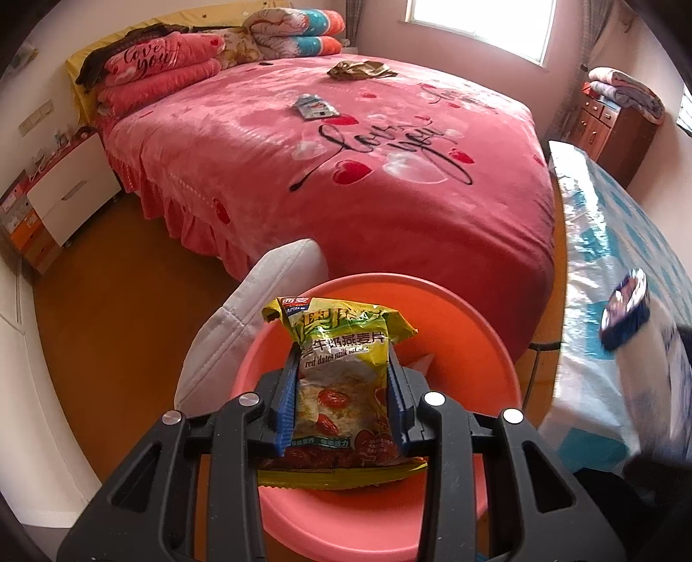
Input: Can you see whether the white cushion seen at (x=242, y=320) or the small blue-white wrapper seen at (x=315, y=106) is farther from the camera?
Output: small blue-white wrapper
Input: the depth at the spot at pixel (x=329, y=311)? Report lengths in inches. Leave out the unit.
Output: 4.4
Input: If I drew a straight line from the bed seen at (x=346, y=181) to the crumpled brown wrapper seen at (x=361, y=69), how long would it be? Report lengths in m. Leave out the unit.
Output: 0.836
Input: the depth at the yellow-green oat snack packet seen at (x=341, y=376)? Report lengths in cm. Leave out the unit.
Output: 9.7
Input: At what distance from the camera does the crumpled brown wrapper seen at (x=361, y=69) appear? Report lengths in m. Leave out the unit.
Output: 0.790
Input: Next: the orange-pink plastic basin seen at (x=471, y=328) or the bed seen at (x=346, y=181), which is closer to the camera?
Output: orange-pink plastic basin
